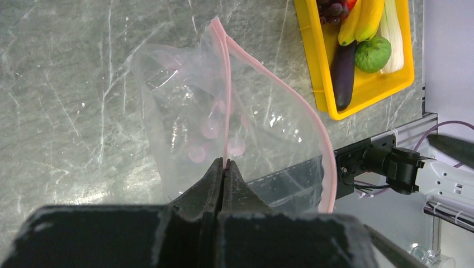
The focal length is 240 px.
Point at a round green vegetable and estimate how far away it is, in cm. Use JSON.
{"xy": [374, 49], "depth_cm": 47.7}
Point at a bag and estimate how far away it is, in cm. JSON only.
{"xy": [208, 92], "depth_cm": 42.1}
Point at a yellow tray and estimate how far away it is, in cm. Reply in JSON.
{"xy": [375, 86], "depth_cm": 53.4}
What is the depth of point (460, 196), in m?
0.400
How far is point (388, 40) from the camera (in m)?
0.509
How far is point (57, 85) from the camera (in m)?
0.340
